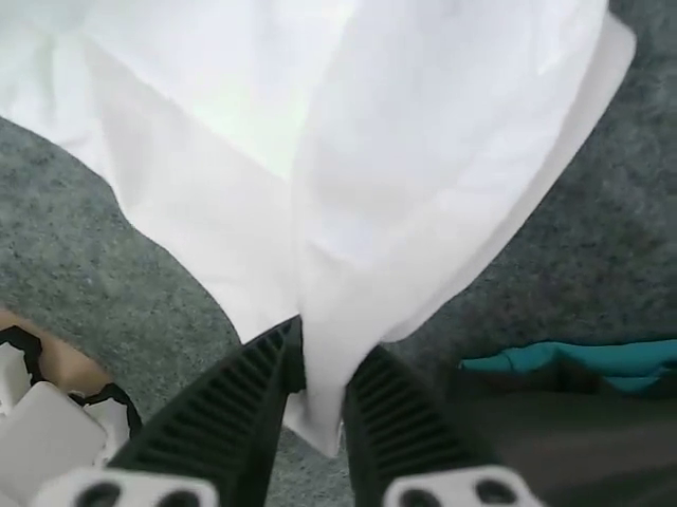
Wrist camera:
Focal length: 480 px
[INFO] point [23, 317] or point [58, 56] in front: point [58, 56]
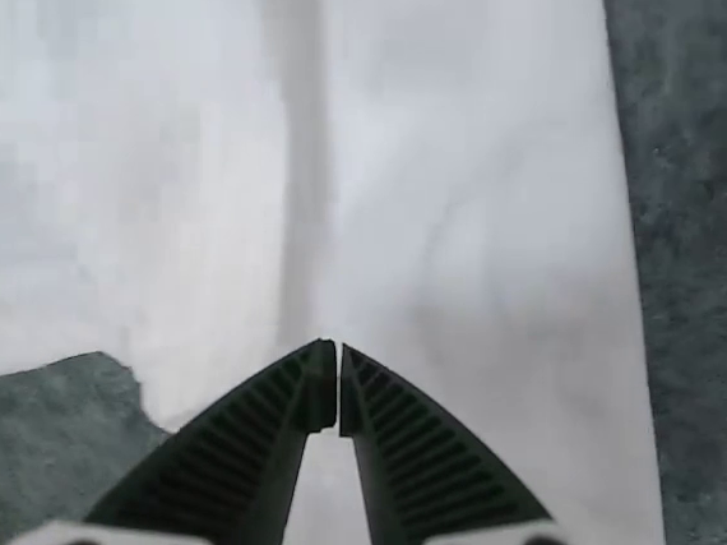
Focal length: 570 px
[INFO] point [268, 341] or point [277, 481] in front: point [277, 481]
